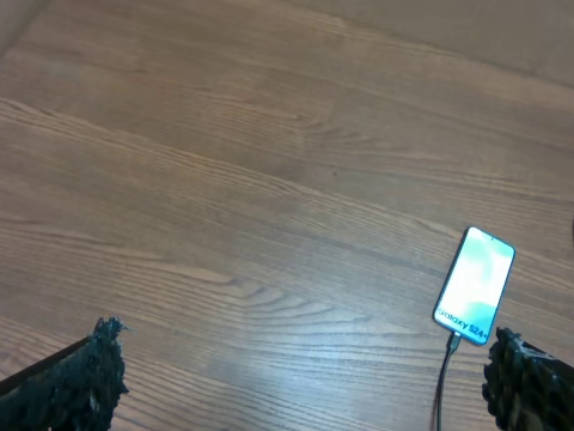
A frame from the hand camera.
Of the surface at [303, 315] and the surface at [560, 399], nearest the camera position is the surface at [560, 399].
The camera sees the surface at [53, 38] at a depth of 26 inches.
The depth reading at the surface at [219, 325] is 19 inches.
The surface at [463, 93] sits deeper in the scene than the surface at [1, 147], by 5 inches.
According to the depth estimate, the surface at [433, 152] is 24 inches from the camera.
